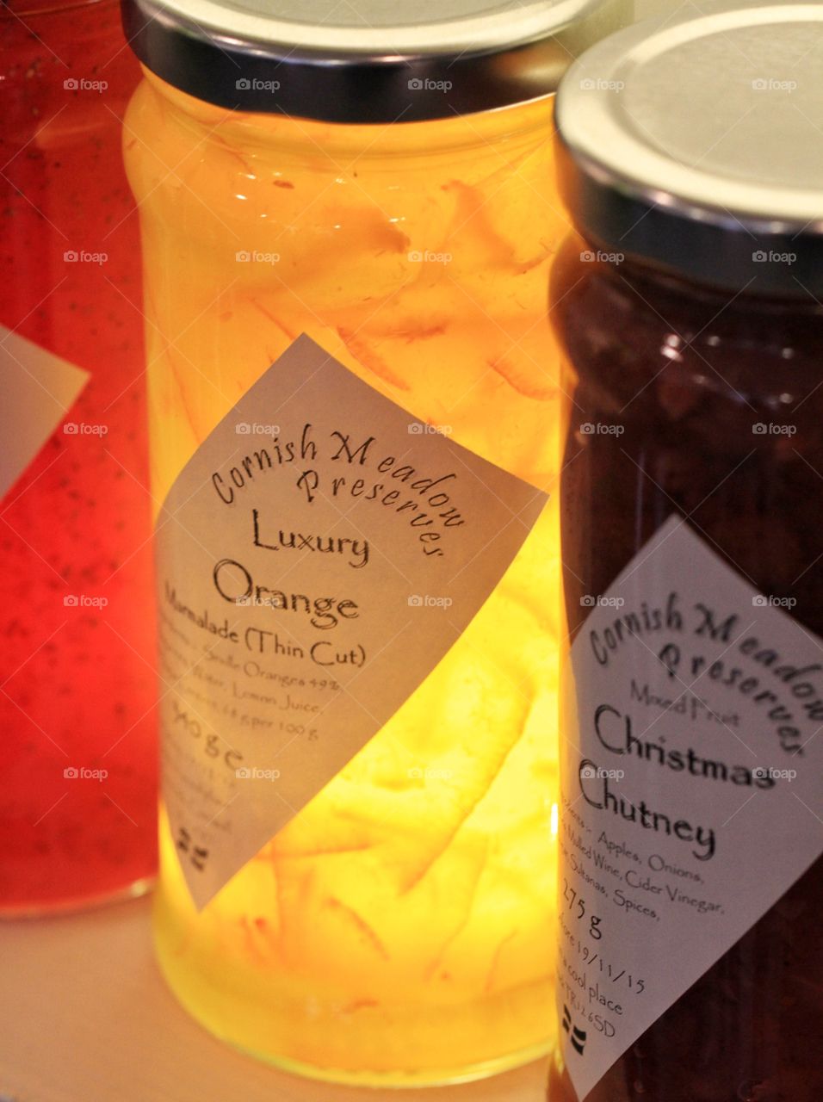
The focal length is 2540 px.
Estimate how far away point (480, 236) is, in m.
0.329
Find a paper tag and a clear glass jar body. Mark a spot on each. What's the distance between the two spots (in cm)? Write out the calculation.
Paper tag: pixel (311, 597), depth ≈ 34.2 cm
Clear glass jar body: pixel (464, 353), depth ≈ 33.6 cm
Offset in the image plane ≈ 3.8 cm
Depth offset = 34.2 - 33.6 = 0.6 cm
Total distance = √(offset in the image plane² + depth offset²) = √(3.8² + 0.6²) = 3.8 cm
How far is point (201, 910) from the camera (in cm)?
37.6
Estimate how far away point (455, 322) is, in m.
0.333
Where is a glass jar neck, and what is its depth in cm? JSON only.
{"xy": [365, 136], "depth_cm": 31.9}
